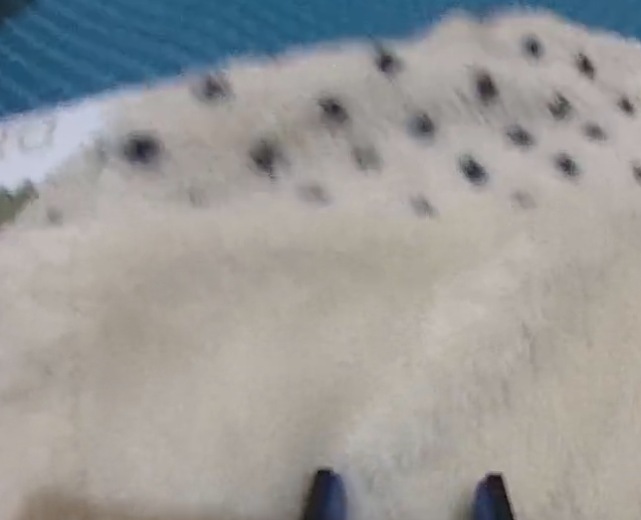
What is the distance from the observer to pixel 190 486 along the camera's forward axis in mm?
115

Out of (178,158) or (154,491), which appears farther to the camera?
(178,158)

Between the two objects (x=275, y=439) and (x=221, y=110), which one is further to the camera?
(x=221, y=110)

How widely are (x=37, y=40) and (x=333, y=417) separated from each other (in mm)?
214

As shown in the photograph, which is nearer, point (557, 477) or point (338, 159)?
point (557, 477)

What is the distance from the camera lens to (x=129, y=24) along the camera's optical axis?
24.3 centimetres

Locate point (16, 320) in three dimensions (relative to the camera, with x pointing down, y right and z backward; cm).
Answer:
(1.2, -7.3, -13.5)

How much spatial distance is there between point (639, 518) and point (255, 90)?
14.4 centimetres

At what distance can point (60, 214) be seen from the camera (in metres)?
0.150

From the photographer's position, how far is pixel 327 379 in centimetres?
12.7

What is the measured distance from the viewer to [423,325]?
13.3 centimetres

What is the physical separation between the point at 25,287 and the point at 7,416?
0.031m

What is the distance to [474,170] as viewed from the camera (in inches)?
6.35

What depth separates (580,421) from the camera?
124 millimetres

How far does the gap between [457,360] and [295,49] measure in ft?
0.507

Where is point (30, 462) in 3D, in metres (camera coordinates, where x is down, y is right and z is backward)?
(0.041, -0.064, -0.118)

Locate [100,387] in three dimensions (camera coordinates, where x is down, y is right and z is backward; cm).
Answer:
(2.6, -4.8, -12.6)

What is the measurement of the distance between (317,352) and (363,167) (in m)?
0.053

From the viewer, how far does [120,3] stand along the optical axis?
25.4 centimetres

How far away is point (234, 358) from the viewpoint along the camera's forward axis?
0.130m

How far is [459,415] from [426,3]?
20.9 cm
